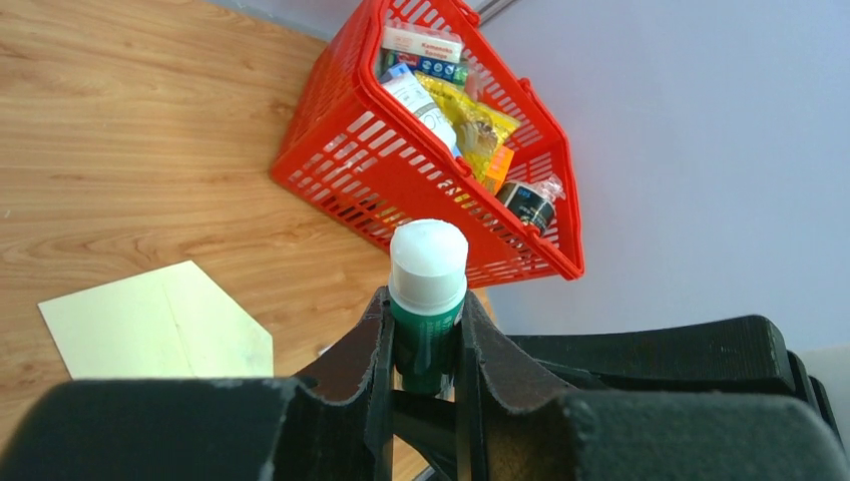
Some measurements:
(1) will need to grip the green glue stick, how wide is it
(Unit: centimetres) Return JSON.
Solution: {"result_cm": 2}
(2) Tell me the distance from the camera to the green glue stick. (Unit: centimetres) Return JSON.
Solution: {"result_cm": 10}
(3) What's the z-distance of the basket from the camera, in centimetres? Return JSON.
Solution: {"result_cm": 51}
